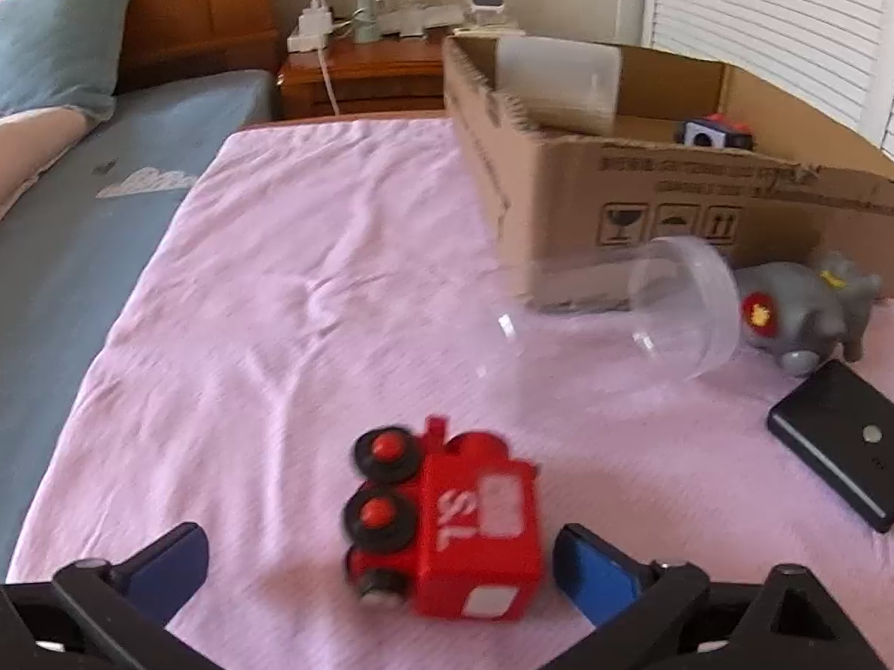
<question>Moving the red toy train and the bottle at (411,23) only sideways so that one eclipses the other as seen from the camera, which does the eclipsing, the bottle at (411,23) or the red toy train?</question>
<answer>the red toy train</answer>
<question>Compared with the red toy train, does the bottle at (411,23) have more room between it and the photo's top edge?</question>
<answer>no</answer>
